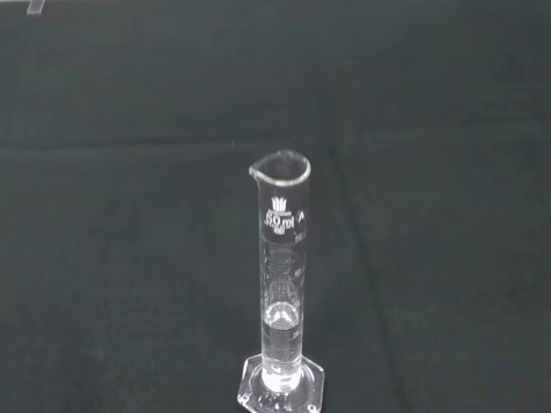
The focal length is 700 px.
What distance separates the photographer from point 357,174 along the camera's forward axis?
66.2cm

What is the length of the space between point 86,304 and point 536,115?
48.3 centimetres

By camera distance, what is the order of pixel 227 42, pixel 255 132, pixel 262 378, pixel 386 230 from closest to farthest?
pixel 262 378 < pixel 386 230 < pixel 255 132 < pixel 227 42

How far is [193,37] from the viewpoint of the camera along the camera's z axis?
33.67 inches

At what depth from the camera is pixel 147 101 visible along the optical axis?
753mm

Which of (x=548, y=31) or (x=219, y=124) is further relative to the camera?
(x=548, y=31)

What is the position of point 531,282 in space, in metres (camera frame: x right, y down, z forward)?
(0.198, 0.059, 0.564)

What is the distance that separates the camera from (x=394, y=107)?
2.441 ft

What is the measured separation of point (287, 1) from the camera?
0.926m

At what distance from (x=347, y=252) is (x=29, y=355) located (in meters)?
0.259

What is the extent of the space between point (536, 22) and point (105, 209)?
1.899 feet

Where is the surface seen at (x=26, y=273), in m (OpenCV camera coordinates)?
(-0.202, 0.054, 0.568)

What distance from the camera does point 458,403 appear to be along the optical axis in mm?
485

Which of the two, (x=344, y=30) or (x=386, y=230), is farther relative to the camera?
(x=344, y=30)

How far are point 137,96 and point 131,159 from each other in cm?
10.9

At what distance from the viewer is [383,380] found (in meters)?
0.497

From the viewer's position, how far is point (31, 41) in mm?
849
